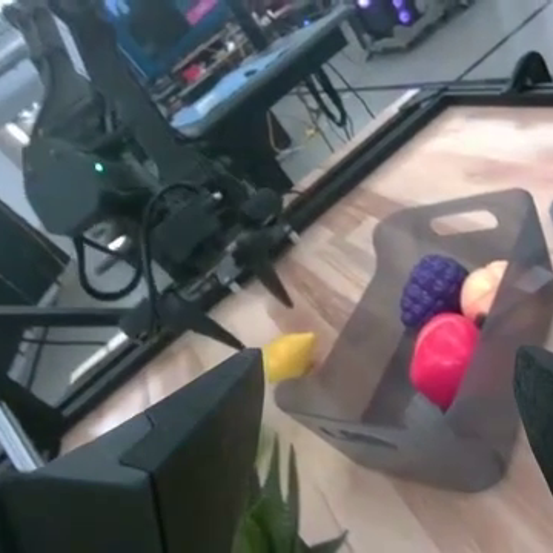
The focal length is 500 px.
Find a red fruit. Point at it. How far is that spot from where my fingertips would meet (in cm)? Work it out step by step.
Where the fingertips would meet: at (391, 363), depth ≈ 10.9 cm
Red fruit: at (449, 335), depth ≈ 32.2 cm
Forward = object depth - fingertip depth = 32.2 - 10.9 = 21.3 cm
Right of the fingertips ≈ 5.8 cm
Down from the fingertips ≈ 1.9 cm
Distance = sqrt(forward^2 + right^2 + down^2) = sqrt(21.3^2 + 5.8^2 + 1.9^2) = 22.2 cm
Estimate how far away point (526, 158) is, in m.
0.524
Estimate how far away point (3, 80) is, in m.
4.153
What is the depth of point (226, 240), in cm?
45.9
